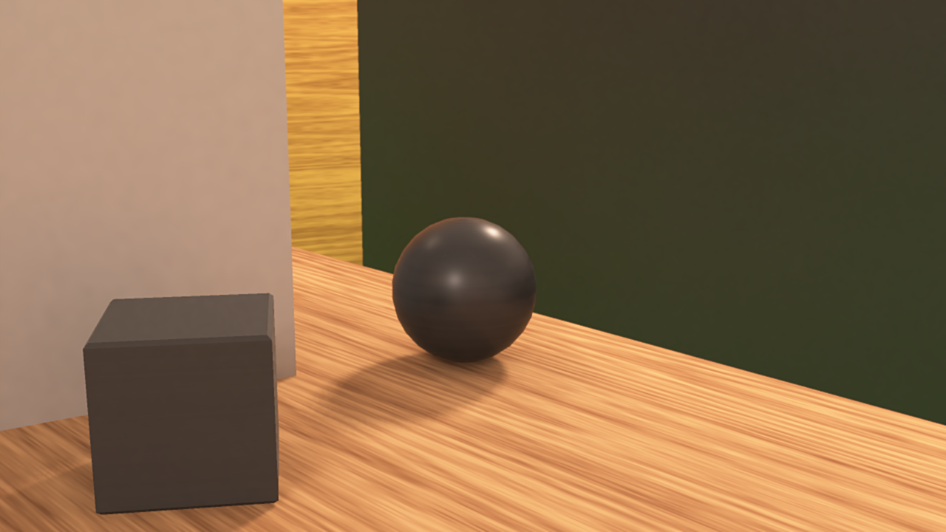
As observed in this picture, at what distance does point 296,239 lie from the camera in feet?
9.818

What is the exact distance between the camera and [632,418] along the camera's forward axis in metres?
0.334

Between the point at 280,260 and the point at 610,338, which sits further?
the point at 610,338

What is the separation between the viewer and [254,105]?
0.348m

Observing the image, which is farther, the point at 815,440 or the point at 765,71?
the point at 765,71

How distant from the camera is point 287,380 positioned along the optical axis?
36.8 centimetres

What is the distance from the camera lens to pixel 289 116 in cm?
291.6

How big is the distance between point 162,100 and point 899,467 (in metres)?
0.231

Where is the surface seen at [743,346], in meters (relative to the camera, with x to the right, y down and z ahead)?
(0.195, 0.058, 0.811)

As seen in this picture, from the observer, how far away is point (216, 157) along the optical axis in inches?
13.55

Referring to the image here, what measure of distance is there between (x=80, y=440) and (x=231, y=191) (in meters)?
0.087

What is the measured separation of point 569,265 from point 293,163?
2.111 meters

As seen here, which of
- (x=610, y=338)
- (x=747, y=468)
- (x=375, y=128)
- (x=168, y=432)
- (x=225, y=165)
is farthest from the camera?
(x=375, y=128)

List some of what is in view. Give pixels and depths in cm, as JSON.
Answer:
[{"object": "ball", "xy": [464, 289], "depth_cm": 36.1}]

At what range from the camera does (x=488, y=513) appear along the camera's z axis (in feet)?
0.890

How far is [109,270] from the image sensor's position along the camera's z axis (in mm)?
333

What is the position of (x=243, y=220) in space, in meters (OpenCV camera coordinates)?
(-0.072, -0.014, 0.353)

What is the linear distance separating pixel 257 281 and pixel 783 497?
17.4 centimetres
